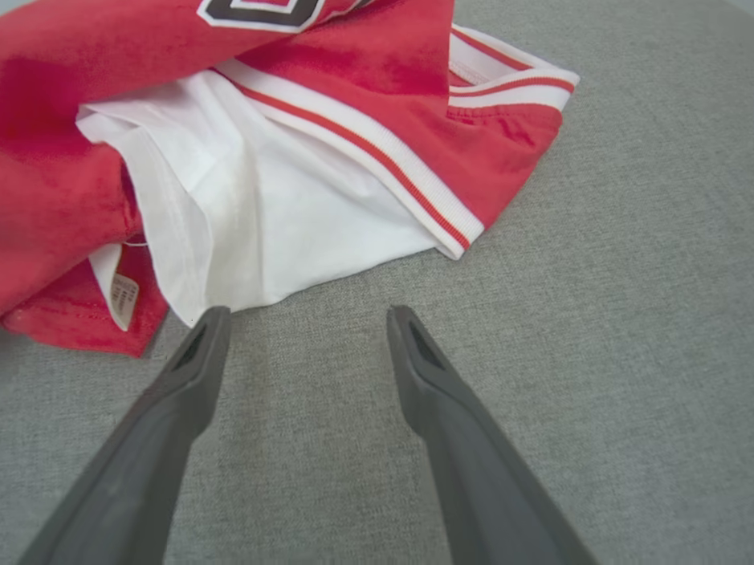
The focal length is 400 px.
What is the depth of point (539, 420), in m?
0.128
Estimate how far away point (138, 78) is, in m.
0.137
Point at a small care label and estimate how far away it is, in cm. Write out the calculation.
Pixel: (123, 286)
Endpoints: (116, 322), (127, 277)
Size in the image = √((127 − 116)² + (322 − 277)²) = 46 px
Real size ≈ 1.6 cm
Distance = focal length × real size ÷ size in the image = 400 × 1.6 ÷ 46 = 13.9 cm
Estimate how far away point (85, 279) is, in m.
0.136
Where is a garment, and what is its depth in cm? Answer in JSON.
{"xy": [447, 130], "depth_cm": 14.6}
